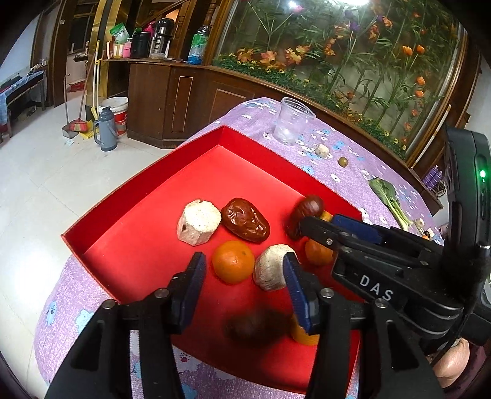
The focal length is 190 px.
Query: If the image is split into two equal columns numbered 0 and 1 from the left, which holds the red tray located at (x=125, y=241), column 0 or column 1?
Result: column 0
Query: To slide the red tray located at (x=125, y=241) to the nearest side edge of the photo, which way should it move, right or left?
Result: left
